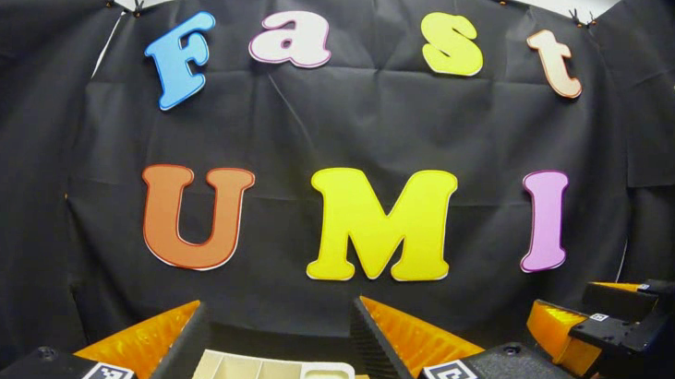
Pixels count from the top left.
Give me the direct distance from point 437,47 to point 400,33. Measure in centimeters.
10.8
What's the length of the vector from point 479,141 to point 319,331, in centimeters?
62.4
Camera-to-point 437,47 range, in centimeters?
65.8
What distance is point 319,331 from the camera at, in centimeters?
61.2
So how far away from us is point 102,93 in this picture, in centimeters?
59.2
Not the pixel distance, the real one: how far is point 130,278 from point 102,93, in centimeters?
60.6
